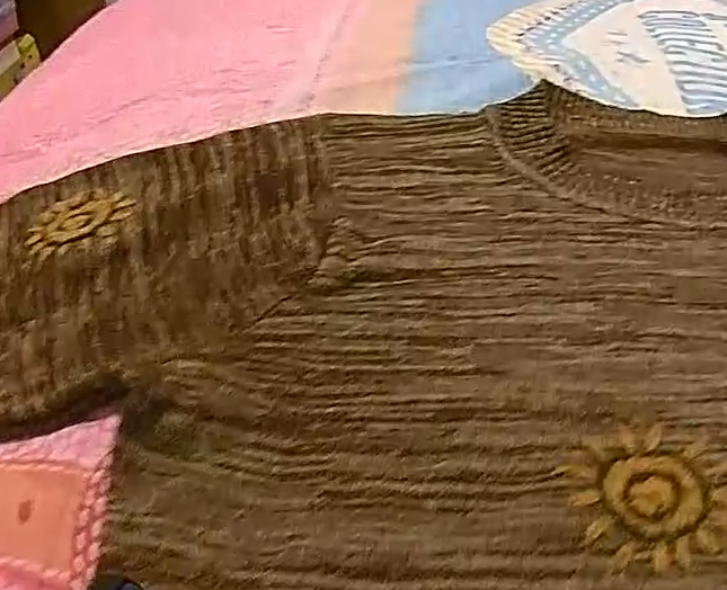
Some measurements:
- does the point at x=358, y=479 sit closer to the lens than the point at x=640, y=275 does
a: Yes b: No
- a
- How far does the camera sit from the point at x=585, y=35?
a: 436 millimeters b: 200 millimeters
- a
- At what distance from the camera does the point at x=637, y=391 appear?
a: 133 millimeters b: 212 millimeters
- b
